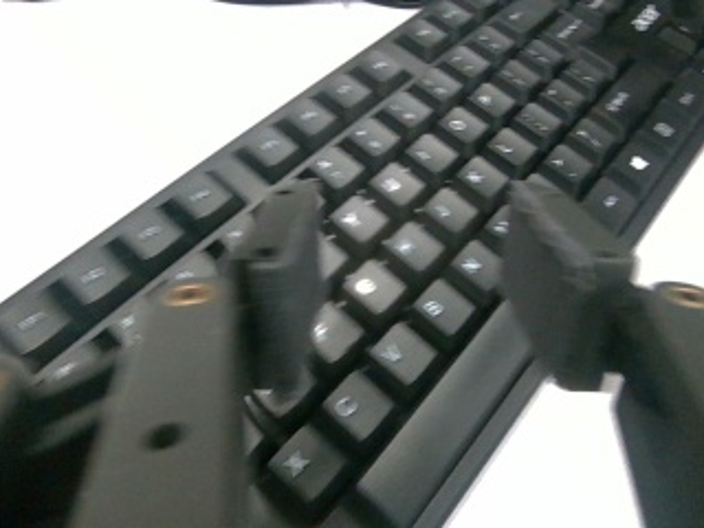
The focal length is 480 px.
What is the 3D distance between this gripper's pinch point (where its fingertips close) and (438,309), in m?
0.039

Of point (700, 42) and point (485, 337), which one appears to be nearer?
point (485, 337)

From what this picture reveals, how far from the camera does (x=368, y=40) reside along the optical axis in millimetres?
224

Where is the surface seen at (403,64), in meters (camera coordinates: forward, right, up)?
(0.189, 0.021, 0.079)

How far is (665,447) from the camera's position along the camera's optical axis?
0.200 feet

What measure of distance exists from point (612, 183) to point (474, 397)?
9.5 centimetres

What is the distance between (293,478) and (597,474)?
90 millimetres

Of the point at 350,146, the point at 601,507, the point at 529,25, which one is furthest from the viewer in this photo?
the point at 529,25

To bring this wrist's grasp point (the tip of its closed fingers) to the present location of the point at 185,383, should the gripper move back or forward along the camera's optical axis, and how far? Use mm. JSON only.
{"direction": "back", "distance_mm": 45}

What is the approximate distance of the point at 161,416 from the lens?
5.8 centimetres

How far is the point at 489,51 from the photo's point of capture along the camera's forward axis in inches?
7.49

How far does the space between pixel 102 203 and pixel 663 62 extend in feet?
0.768

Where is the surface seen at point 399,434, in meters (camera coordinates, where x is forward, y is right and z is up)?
(0.124, 0.012, -0.044)

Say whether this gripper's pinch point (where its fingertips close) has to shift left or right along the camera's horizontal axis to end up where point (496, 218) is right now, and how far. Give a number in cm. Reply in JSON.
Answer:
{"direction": "right", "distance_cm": 3.6}

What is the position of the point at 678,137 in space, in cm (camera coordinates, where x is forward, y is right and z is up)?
(17.6, 12.7, 4.9)

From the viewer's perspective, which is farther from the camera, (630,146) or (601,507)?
(630,146)

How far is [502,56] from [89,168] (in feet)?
0.545

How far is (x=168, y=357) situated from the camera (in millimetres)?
67

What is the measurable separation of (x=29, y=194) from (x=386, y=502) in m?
0.158

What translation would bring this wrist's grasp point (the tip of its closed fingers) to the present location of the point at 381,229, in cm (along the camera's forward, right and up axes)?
(4.2, -0.2, 0.6)

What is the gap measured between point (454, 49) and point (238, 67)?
93 mm

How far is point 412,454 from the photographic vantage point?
0.121m

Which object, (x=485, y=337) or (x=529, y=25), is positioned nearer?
(x=485, y=337)

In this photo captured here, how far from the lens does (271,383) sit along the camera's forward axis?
0.089 m

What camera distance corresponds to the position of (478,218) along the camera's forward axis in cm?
15.6

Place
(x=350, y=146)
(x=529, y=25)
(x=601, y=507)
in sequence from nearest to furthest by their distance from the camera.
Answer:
(x=601, y=507) → (x=350, y=146) → (x=529, y=25)

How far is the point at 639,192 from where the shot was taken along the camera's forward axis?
0.163 m
